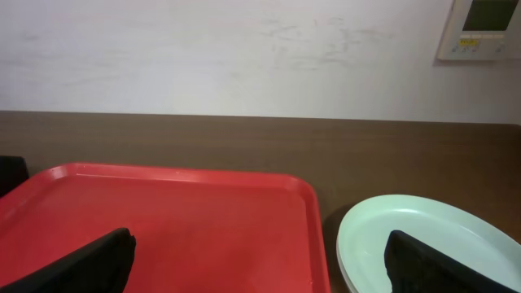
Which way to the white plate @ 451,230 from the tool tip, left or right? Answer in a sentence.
The answer is right.
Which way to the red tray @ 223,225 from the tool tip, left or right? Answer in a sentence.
The answer is left.
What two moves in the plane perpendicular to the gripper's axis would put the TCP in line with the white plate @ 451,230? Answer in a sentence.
It's 22.3 cm right and 14.5 cm down in the gripper's frame.
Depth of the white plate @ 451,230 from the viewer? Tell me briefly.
Estimated at 30.4 cm.
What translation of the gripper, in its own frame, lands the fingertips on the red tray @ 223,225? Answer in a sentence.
The TCP reaches the red tray @ 223,225 after a tool-frame translation of 4.4 cm left, 15.4 cm down and 18.4 cm forward.
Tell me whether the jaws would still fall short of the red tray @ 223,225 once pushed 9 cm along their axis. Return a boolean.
True
